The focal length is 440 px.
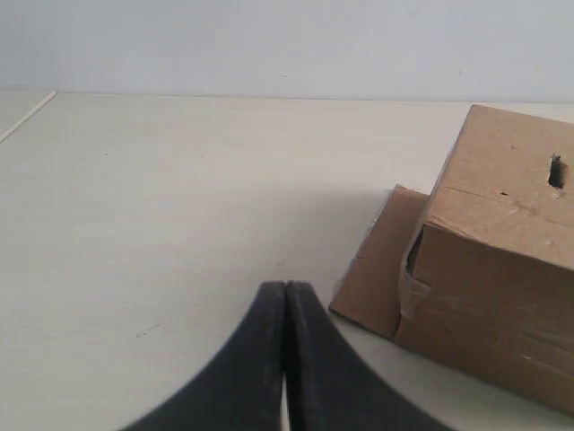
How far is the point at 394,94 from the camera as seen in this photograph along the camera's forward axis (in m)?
0.659

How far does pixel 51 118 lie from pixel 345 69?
0.416 m

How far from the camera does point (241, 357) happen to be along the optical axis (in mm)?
79

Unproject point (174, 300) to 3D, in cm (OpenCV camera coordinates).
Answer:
(-8.7, 8.2, 34.7)

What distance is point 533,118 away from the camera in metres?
0.361

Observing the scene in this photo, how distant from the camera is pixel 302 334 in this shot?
8.8cm

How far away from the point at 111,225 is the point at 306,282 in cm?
19.7

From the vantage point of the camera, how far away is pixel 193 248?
396 millimetres

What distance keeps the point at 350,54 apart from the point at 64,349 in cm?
49.7

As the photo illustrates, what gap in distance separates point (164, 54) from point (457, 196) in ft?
1.595

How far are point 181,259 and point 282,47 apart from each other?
0.355 metres

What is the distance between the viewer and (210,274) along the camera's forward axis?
1.215 ft

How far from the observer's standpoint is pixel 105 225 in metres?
0.423

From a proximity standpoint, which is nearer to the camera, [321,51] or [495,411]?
[495,411]

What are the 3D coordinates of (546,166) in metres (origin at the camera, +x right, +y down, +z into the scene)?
(0.175, -0.020, 0.299)

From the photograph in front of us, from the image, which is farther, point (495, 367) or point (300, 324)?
point (495, 367)

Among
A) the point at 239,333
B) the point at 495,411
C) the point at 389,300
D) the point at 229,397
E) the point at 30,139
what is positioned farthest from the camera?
the point at 30,139

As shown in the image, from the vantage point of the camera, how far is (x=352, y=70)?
2.081ft

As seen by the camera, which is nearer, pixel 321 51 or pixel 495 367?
pixel 495 367

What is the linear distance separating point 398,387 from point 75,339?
0.226 meters

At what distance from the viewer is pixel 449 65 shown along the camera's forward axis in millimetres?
629

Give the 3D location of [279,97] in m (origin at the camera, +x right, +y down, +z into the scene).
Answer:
(-0.009, -0.148, 0.663)

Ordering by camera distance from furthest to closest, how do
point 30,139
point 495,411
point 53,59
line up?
point 53,59
point 30,139
point 495,411
